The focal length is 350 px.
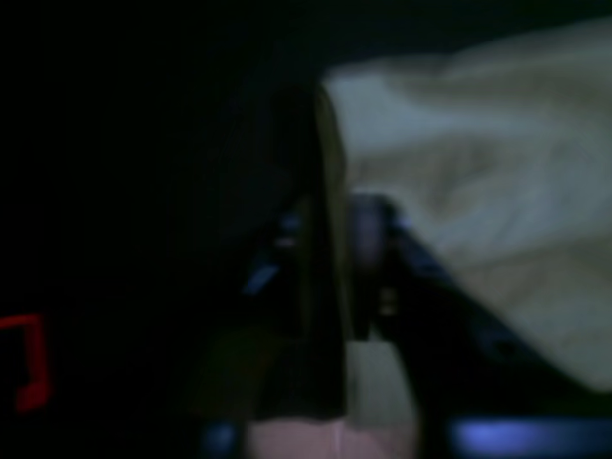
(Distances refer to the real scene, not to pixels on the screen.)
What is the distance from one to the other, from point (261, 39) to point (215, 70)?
1.19 inches

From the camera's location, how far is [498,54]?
0.172 meters

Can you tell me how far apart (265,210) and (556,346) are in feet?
0.544

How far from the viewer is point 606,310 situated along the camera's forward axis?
164 mm

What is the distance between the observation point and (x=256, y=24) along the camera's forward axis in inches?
7.57

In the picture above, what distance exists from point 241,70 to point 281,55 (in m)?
0.023

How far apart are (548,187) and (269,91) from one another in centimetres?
15.3

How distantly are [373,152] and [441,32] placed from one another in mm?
83

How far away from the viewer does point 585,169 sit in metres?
0.165

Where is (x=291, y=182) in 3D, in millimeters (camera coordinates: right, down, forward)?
(-7, -26, 189)

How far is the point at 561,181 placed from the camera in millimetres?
165

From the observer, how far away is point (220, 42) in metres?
0.194

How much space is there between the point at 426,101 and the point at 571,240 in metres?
0.103

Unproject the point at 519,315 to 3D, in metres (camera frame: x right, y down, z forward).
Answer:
(0.108, 0.043, 0.166)

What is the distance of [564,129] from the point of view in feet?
0.545

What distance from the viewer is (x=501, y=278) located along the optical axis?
0.540ft

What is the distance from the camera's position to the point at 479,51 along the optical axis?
175mm

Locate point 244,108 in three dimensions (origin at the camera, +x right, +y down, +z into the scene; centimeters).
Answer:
(-3.3, -6.6, 19.2)
